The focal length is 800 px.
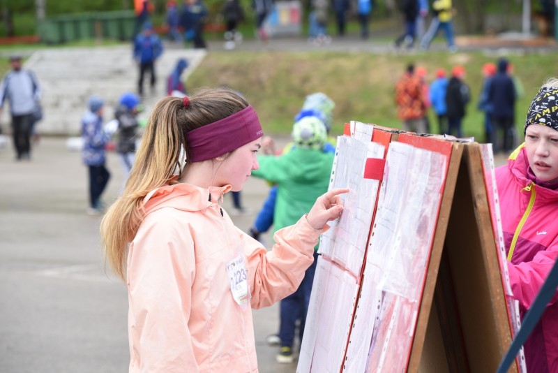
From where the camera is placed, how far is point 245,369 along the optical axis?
9.17 ft

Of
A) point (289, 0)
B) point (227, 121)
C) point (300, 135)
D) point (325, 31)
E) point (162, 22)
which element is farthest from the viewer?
point (162, 22)

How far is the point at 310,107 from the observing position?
7.38 meters

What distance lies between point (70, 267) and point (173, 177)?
6.12 m

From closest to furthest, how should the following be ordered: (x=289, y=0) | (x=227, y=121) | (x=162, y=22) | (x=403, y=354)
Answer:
(x=403, y=354) → (x=227, y=121) → (x=289, y=0) → (x=162, y=22)

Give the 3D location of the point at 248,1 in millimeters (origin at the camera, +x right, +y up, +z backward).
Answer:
(-1383, 8440, -36594)

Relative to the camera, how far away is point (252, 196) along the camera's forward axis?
12781mm

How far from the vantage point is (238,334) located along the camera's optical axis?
2.78 meters

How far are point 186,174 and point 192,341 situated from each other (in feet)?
1.98

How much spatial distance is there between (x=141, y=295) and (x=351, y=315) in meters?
0.71

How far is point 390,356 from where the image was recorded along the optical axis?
242cm

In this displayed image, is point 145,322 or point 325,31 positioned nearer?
point 145,322

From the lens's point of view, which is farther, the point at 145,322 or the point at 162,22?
the point at 162,22

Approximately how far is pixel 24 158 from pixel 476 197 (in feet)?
53.5

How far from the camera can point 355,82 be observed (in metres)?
22.6

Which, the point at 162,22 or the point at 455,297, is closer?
the point at 455,297

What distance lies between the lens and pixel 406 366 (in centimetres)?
236

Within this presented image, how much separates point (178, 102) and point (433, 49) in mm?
21678

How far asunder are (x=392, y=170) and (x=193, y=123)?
756mm

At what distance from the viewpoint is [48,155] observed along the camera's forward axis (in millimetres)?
18531

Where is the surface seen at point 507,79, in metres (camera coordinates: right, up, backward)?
(4.58, 2.13, -16.09)

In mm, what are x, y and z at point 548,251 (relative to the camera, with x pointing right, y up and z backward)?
(902, -216, -2688)

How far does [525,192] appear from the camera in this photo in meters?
2.91
